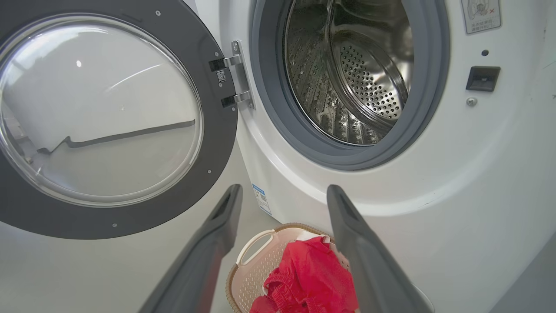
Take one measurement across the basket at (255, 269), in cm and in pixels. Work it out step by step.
True span: about 20.1 cm
Edges: (227, 297), (302, 224)
Apparent span = sqrt((302 - 227)^2 + (297 - 224)^2) = 105 px
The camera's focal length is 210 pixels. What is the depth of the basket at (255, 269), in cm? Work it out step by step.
Distance from the camera = focal length * true span / apparent span = 210 * 20.1 / 105 = 40.2 cm
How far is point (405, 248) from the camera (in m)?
0.31
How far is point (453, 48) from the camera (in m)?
0.19
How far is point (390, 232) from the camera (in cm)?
32.0
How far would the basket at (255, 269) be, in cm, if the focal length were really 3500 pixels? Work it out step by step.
Distance from the camera = focal length * true span / apparent span = 3500 * 20.1 / 105 = 670.0 cm
